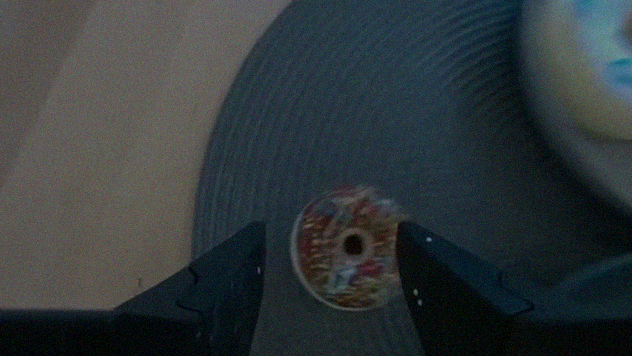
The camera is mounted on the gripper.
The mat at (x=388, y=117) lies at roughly 7 in from the camera.
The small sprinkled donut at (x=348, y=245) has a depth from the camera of 6 in.
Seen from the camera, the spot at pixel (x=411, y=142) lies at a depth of 7 in.
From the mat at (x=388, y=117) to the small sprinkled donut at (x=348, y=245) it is 3 in.
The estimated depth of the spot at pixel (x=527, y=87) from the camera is 7 in.
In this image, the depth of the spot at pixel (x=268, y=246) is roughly 6 in.
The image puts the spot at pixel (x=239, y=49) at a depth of 7 in.
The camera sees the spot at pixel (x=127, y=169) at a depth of 6 in.
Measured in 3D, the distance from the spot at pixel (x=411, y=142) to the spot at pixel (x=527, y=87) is 2 in.
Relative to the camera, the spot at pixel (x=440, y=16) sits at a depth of 8 in.
